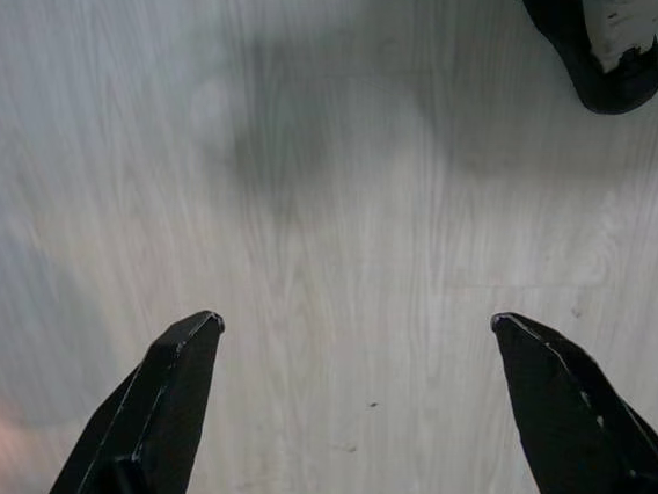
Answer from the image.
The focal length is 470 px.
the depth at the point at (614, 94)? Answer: approx. 393 millimeters
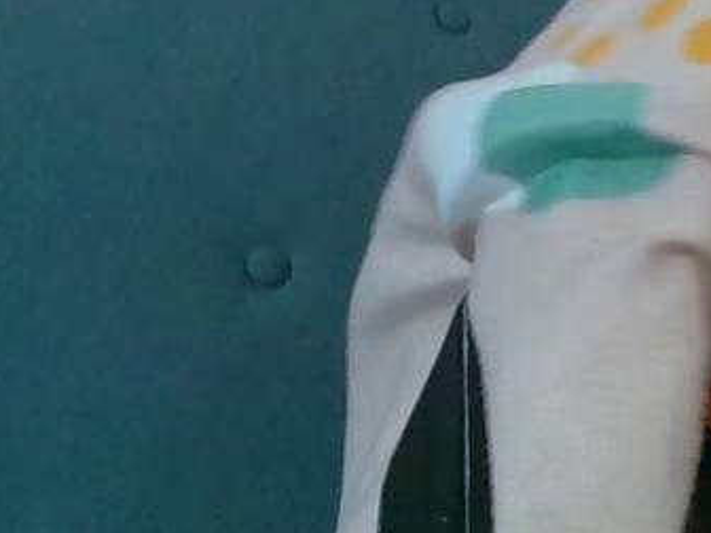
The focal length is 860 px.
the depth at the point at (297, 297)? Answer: approx. 475 millimeters
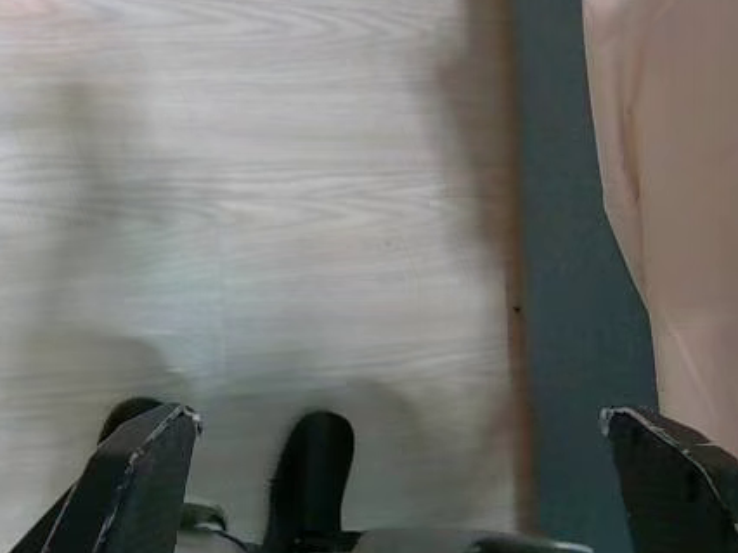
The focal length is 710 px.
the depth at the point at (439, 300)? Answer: approx. 719 millimeters
